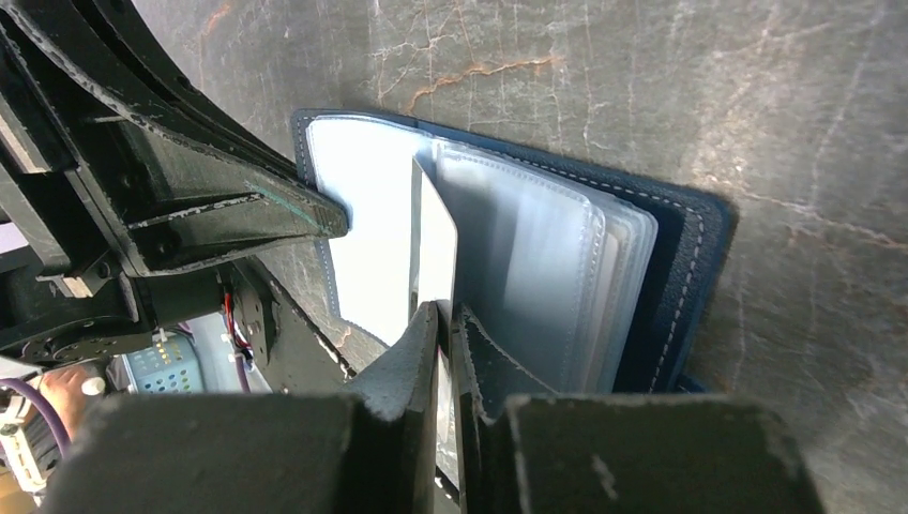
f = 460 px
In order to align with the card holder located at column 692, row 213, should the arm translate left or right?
Right
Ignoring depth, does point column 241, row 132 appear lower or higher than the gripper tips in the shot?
Higher
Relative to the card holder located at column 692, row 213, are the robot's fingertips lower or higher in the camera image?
Lower
